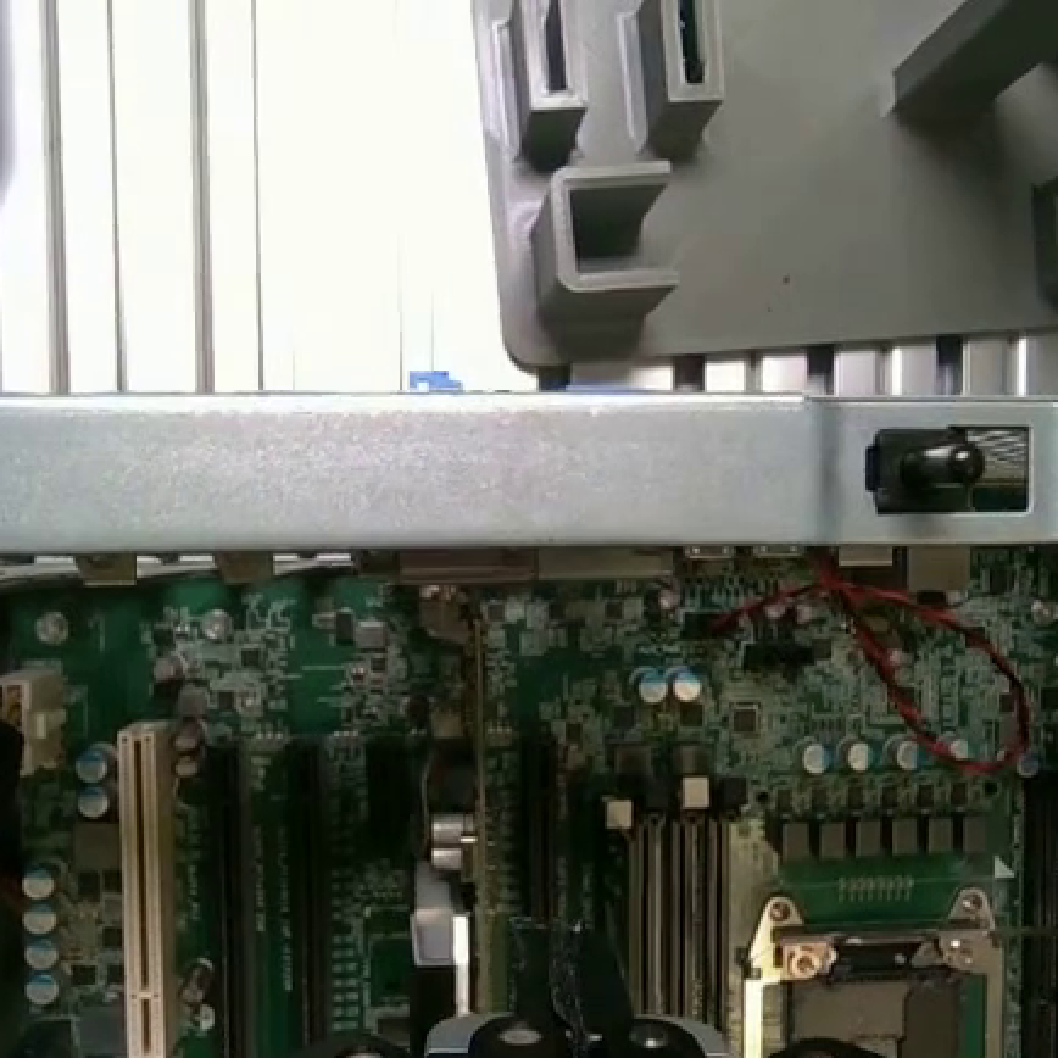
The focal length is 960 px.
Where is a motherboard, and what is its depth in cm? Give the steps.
Position in the image: (310, 781)
Edges: (25, 859), (1031, 817)
Span in pixels = √((1031 − 25)² + (859 − 817)²) = 1007 px
Physical span ≈ 27.5 cm
Distance = focal length × physical span ÷ span in pixels = 960 × 27.5 ÷ 1007 = 26.2 cm
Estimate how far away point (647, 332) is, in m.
0.27
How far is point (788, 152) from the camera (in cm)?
27.2
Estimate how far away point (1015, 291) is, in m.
0.28
